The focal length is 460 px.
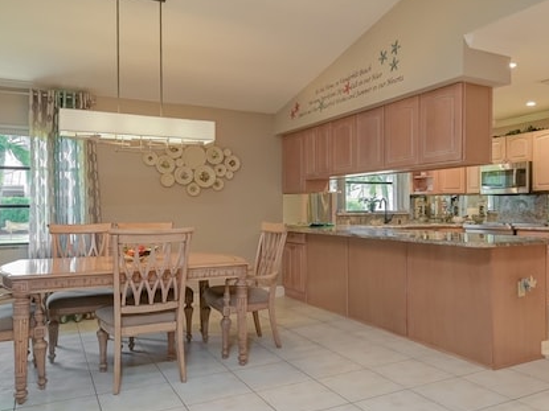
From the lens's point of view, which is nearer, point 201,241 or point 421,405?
point 421,405

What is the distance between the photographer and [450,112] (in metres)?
3.69

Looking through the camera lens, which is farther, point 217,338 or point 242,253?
point 242,253

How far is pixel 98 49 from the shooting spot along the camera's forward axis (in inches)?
174

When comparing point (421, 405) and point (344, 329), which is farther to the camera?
point (344, 329)

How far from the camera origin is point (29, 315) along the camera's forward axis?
3.04 metres

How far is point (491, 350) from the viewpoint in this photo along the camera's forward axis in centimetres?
318

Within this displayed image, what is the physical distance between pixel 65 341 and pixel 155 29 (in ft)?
9.51

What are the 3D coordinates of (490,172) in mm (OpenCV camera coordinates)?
(2904, -445, 5957)

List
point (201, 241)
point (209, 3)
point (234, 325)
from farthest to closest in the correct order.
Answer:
point (201, 241) > point (234, 325) > point (209, 3)

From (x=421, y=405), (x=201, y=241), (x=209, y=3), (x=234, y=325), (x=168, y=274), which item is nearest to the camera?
(x=421, y=405)

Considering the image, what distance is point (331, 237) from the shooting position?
5.20 meters

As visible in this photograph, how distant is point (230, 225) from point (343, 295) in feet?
6.02

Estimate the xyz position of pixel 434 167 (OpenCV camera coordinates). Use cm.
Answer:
(142, -34, 397)

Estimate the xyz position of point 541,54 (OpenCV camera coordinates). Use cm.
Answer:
(228, -129, 374)

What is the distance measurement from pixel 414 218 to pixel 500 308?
3647mm

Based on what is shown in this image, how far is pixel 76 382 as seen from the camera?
3.23 m

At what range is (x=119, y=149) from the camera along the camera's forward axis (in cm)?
530

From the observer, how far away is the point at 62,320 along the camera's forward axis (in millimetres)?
4997

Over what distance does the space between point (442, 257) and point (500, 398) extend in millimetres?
1193

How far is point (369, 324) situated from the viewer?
4.48 meters

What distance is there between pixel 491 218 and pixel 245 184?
359 cm

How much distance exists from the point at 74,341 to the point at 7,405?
4.54ft
